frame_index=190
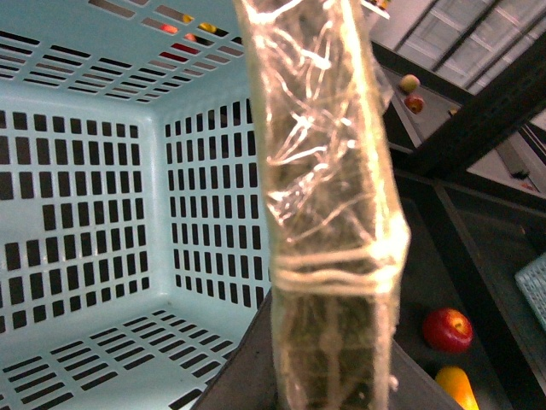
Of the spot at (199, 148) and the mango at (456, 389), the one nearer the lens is the spot at (199, 148).
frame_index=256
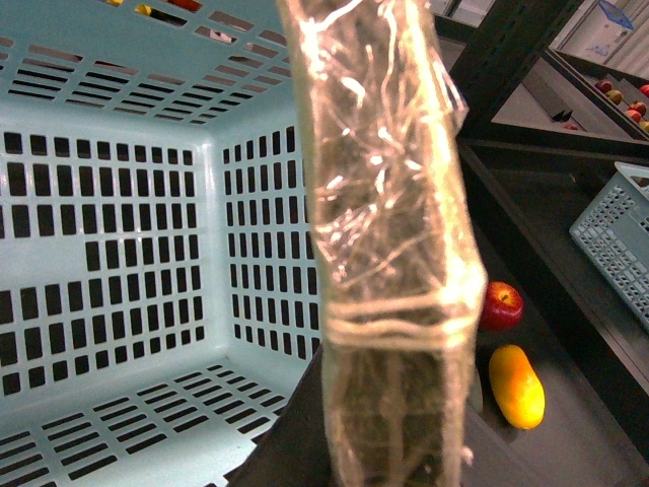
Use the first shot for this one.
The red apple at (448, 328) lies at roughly 25.3 in from the camera.
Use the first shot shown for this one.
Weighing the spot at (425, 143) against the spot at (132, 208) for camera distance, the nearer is the spot at (132, 208).
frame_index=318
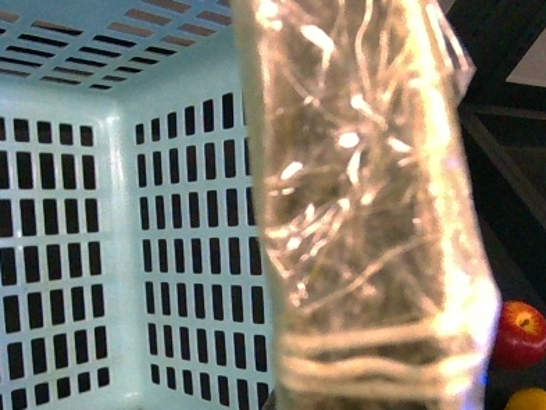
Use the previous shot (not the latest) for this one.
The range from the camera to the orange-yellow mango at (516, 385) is 23.0 in.
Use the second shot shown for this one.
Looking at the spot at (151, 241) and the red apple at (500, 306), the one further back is the red apple at (500, 306).
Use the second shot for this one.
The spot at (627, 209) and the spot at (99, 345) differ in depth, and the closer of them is the spot at (99, 345).
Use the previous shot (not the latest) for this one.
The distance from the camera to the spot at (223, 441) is 9.7 in.
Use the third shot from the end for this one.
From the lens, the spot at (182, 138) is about 12.6 in away.
